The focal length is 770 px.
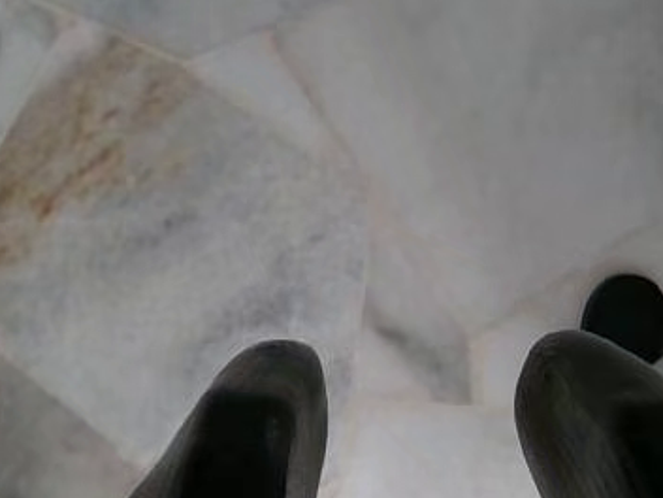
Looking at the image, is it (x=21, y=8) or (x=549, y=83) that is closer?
(x=549, y=83)

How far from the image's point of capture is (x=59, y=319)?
0.745 m

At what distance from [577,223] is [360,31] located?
0.252 metres

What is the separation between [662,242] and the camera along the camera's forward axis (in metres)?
0.626

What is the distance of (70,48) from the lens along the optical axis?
752 millimetres

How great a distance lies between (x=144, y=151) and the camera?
73.0cm

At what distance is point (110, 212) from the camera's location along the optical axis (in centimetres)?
73.7

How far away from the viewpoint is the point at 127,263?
0.731m

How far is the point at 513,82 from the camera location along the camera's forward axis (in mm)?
659

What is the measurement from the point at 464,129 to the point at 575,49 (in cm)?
11.2

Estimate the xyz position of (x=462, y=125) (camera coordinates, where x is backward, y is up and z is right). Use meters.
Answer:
(-0.666, 0.105, 0.113)

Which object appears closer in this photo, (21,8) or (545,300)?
(545,300)

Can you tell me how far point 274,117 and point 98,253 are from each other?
21.1 cm

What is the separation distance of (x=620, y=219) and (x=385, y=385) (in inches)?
9.67

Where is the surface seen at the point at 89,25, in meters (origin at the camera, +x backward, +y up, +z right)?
(-0.748, 0.207, -0.226)

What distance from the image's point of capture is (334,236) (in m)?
0.686

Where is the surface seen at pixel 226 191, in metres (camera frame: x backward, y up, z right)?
(-0.710, 0.051, -0.095)

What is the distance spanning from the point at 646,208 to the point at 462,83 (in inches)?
7.40

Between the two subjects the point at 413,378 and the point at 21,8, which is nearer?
the point at 413,378

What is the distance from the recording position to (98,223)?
0.739 meters

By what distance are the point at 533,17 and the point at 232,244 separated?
0.327 m
